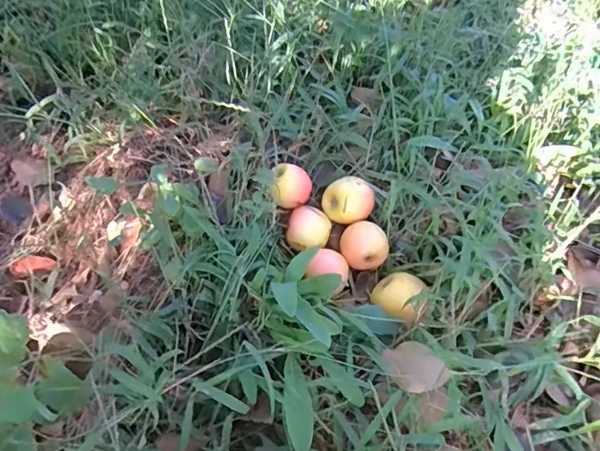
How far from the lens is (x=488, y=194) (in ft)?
1.776

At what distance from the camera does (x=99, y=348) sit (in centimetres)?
49.3

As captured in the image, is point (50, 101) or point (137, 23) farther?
point (137, 23)

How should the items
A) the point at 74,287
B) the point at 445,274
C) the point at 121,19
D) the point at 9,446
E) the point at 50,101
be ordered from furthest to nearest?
1. the point at 121,19
2. the point at 50,101
3. the point at 74,287
4. the point at 445,274
5. the point at 9,446

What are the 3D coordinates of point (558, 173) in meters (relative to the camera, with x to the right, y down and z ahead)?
(0.351, -0.071, 0.626)

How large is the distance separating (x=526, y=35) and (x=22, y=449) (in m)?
0.883

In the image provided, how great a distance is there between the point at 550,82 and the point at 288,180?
1.515 ft

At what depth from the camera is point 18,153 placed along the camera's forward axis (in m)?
0.632

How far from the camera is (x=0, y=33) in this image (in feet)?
2.189

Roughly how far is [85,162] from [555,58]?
71.8 cm

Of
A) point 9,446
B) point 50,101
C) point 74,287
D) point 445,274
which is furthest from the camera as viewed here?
point 50,101

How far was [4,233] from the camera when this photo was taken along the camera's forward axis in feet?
1.909

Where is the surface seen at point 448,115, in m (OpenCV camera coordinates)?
(0.206, -0.152, 0.638)

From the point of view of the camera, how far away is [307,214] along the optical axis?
543 millimetres

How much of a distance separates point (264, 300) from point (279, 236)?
9.3 centimetres

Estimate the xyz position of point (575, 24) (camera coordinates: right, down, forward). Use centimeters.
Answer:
(47.1, -34.4, 78.8)

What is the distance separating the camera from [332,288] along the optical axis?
480 mm

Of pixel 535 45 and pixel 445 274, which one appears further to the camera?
pixel 535 45

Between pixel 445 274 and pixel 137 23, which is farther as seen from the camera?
pixel 137 23

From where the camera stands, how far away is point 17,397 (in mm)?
389

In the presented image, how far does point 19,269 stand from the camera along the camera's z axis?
0.542 metres

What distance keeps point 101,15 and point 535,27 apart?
70.5 centimetres

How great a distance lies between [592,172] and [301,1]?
1.487 feet
